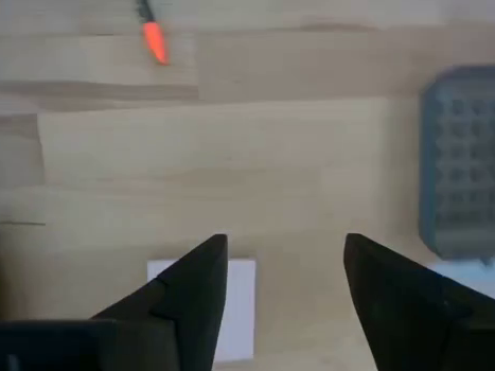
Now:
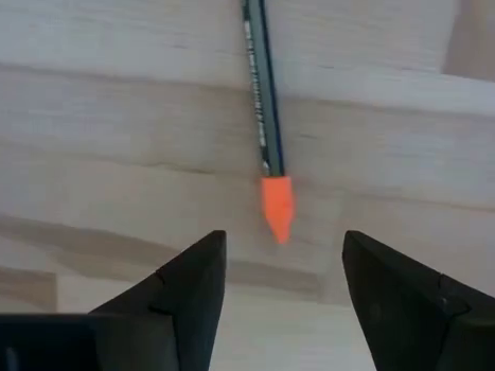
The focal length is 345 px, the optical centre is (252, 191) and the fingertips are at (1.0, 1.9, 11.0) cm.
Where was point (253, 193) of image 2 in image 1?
[141, 42]
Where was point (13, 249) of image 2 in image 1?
[9, 102]
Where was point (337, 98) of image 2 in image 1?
out of view
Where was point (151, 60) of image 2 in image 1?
out of view
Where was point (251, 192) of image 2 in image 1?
[139, 41]
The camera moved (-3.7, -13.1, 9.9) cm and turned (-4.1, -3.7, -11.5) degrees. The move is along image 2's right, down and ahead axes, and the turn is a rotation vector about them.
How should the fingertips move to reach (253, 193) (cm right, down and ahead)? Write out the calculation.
Same point in image 1: (141, 42)
Lens distortion: small
Without the rotation = (141, 42) rotated by (4.1, 3.7, 11.5) degrees = (196, -3)
Parallax in y = -3 - 193 = -196 px
Pixels from centre = -3 - 191 = -194 px
Depth = (focal length · move down - pixels from centre · move ahead) / parallax = (345 · (-13.1) - (-194) · 9.9) / (-196) = (-4519.5 - (-1920.6)) / (-196) = -2598.9 / (-196) = 13.3 cm
Right of the camera = (x - centre x) · depth / focal length = (253 - 252) · 13.3 / 345 = 0.0 cm
Down from the camera = (y - centre y) · depth / focal length = (193 - 191) · 13.3 / 345 = 0.1 cm
From the fingertips = (right, down, depth) - fingertips = (0.0, 0.1, 13.3) - (1.0, 1.9, 11.0) = (-1.0, -1.8, 2.3) cm
Between the fingers? no
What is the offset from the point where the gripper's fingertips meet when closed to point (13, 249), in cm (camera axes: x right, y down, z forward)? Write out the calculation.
Same point in image 1: (9, 102)
Lens distortion: small
Without the rotation = (9, 102) rotated by (4.1, 3.7, 11.5) degrees = (59, 35)
Parallax in y = 35 - 249 = -214 px
Pixels from centre = 35 - 191 = -156 px
Depth = (focal length · move down - pixels from centre · move ahead) / parallax = (345 · (-13.1) - (-156) · 9.9) / (-214) = (-4519.5 - (-1544.4)) / (-214) = -2975.1 / (-214) = 13.9 cm
Right of the camera ≈ -9.8 cm
Down from the camera ≈ 2.4 cm
From the fingertips = (right, down, depth) - fingertips = (-9.8, 2.4, 13.9) - (1.0, 1.9, 11.0) = (-10.8, 0.5, 2.9) cm
Between the fingers? no
